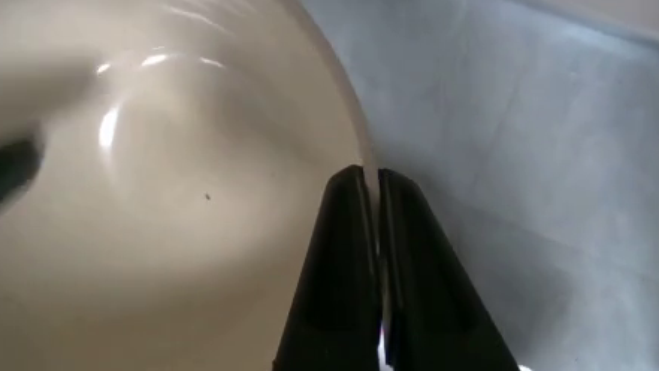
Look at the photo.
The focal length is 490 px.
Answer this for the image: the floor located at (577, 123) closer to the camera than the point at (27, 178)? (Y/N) N
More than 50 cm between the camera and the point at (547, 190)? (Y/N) Y
